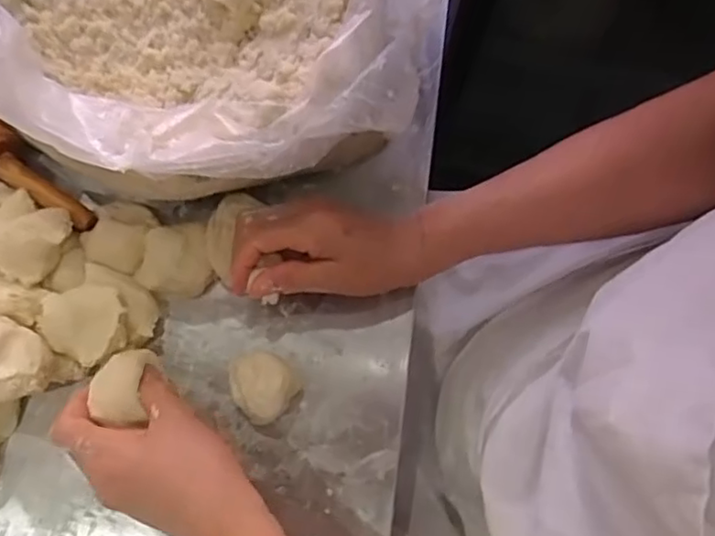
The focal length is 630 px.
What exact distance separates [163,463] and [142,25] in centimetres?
29.8

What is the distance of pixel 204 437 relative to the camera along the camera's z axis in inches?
14.93

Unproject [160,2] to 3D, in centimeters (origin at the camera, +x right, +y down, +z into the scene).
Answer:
(-14.1, -19.0, 44.0)

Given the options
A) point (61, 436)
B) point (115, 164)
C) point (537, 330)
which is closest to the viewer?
point (115, 164)

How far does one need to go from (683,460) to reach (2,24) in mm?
377

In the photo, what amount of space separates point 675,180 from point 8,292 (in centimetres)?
44.8

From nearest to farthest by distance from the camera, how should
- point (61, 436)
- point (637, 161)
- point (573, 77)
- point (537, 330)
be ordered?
point (61, 436) → point (637, 161) → point (537, 330) → point (573, 77)

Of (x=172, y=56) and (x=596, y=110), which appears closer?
(x=172, y=56)

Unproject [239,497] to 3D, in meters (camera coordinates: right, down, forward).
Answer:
(-0.068, 0.131, 0.362)

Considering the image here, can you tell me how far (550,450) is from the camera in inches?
15.21

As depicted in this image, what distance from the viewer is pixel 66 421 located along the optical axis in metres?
0.383

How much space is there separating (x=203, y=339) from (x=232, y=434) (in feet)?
0.246

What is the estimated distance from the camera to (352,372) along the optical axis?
475mm

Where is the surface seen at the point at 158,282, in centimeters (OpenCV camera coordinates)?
(-14.7, 1.0, 45.9)

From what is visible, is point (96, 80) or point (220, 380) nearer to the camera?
point (96, 80)

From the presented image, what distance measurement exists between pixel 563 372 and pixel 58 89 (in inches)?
13.53

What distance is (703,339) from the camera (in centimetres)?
26.3

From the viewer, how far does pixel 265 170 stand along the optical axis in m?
0.378

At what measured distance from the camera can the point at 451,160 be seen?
1.156 meters

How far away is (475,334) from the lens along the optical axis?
0.537m

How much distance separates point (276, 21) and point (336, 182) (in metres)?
0.152

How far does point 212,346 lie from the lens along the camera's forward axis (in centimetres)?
47.9

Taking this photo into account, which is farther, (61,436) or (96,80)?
(96,80)
